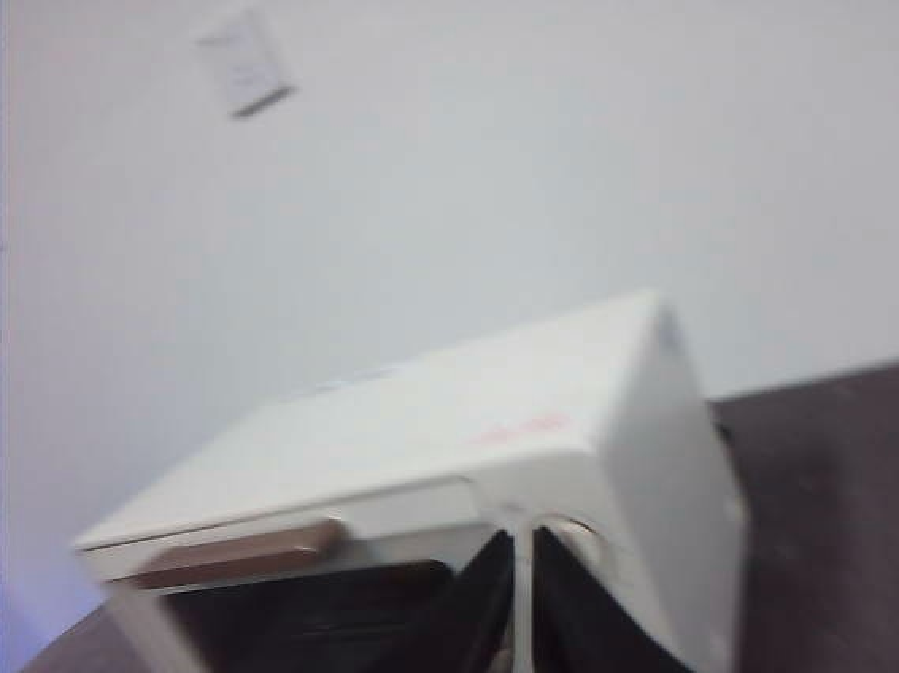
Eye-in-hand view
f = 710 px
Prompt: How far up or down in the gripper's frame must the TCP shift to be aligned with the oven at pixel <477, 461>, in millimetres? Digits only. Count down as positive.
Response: 77

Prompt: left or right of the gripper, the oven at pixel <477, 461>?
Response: left

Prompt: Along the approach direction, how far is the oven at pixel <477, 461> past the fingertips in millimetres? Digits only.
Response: 178

